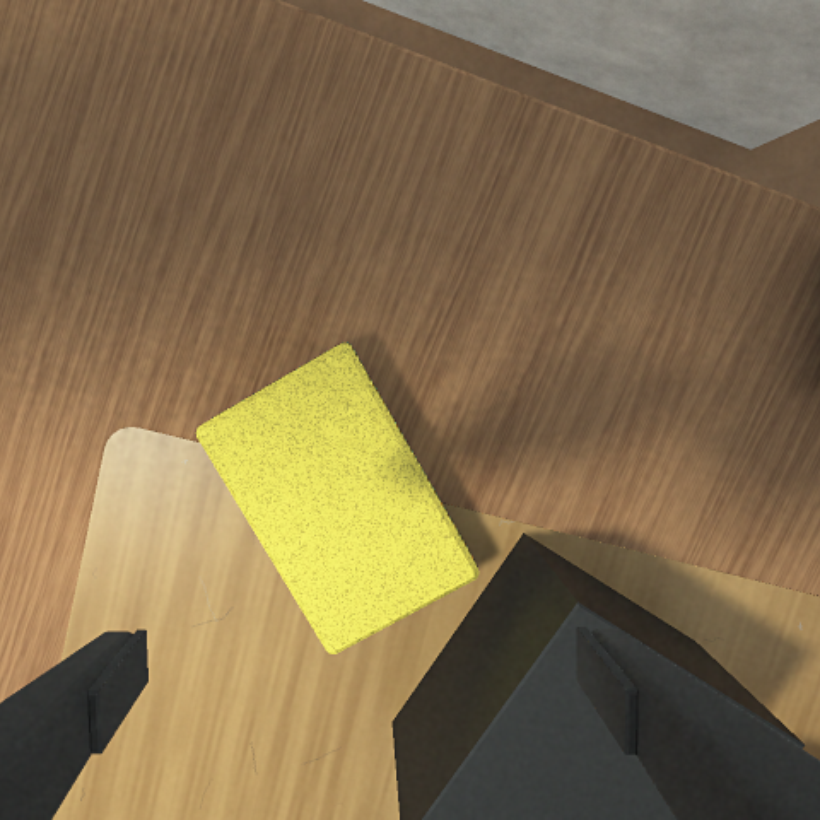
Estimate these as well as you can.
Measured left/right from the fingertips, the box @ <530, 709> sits 5cm right.
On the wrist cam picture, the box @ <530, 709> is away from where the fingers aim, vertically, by 6cm down.
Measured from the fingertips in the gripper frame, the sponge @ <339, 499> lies 1cm left, 0cm up and 13cm forward.
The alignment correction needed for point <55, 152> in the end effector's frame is 12cm left and 14cm up.
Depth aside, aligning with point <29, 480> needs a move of 14cm left and 0cm up.
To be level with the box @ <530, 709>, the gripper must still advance 9cm.
